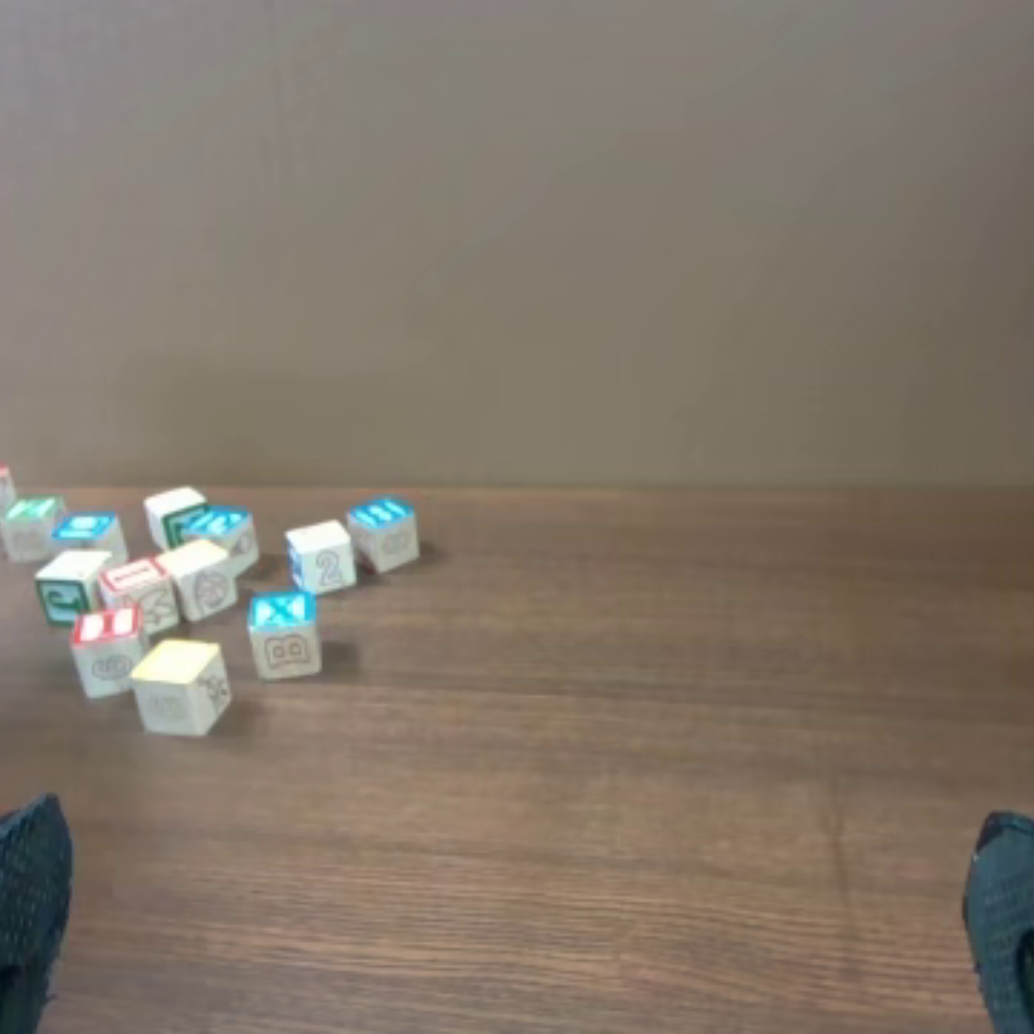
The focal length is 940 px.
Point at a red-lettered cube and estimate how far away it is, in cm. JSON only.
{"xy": [110, 630], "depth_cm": 44.0}
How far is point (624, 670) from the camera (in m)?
0.434
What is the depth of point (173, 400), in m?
0.642
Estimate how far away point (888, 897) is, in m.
0.309
